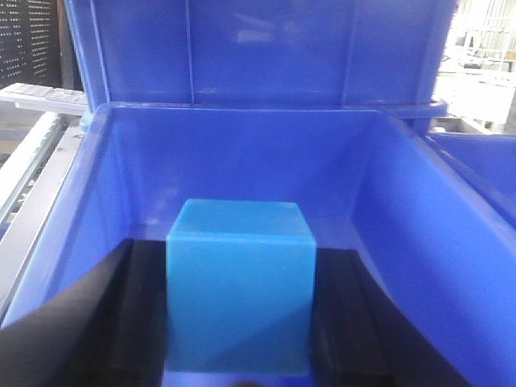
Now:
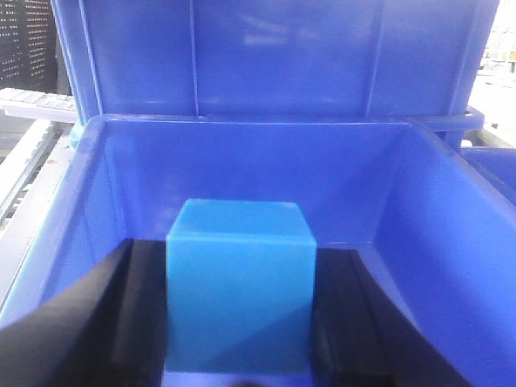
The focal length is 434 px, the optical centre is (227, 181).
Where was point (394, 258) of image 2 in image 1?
[367, 230]
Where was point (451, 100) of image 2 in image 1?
[420, 91]
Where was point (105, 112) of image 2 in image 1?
[112, 100]
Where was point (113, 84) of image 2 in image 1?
[120, 75]
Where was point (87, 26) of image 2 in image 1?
[97, 24]
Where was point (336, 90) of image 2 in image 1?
[317, 81]
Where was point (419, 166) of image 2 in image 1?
[388, 147]
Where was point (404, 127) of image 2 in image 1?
[376, 114]
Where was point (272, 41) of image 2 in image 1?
[259, 37]
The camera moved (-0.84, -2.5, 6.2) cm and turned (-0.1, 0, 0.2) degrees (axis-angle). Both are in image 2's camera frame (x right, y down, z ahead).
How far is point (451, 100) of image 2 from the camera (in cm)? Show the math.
Same point in image 1: (420, 91)
Lens distortion: small
Corrected for the turn = (420, 91) rotated by (0.1, 0, -0.2) degrees = (420, 90)
Parallax in x = 420 - 451 = -31 px
Pixels from centre = 420 - 227 = 193 px
Depth = (focal length * move right - pixels from centre * move ahead) / parallax = (434 * (-0.84) - 193 * 6.2) / (-31) = (-364.56 - 1196.6) / (-31) = -1561.16 / (-31) = 50.4 cm
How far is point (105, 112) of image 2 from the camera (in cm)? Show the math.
Same point in image 1: (112, 100)
Lens distortion: small
Corrected for the turn = (112, 100) rotated by (0.1, 0, -0.2) degrees = (112, 100)
Parallax in y = 100 - 112 = -12 px
Pixels from centre = 100 - 181 = -81 px
Depth = (focal length * move down - pixels from centre * move ahead) / parallax = (434 * (-2.5) - (-81) * 6.2) / (-12) = (-1085 - (-502.2)) / (-12) = -582.8 / (-12) = 48.6 cm
